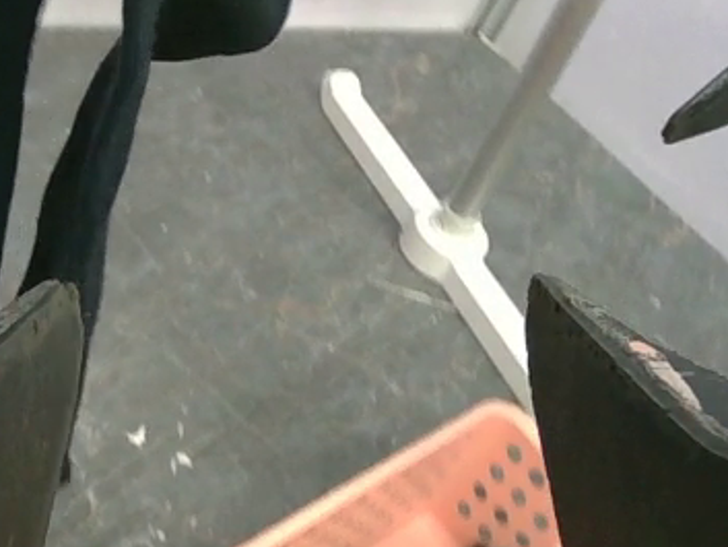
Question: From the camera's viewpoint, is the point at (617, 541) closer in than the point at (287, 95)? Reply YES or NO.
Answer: YES

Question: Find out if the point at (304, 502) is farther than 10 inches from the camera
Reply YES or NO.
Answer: YES

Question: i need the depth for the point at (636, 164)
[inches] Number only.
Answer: 36.1

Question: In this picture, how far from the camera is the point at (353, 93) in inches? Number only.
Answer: 28.4

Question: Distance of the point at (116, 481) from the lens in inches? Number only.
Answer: 16.4

